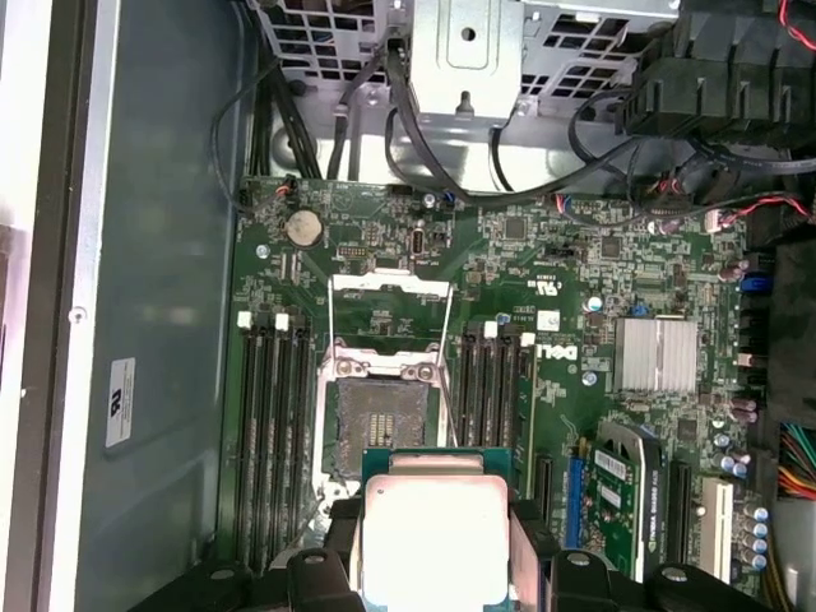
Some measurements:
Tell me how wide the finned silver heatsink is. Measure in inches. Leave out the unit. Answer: 1.9
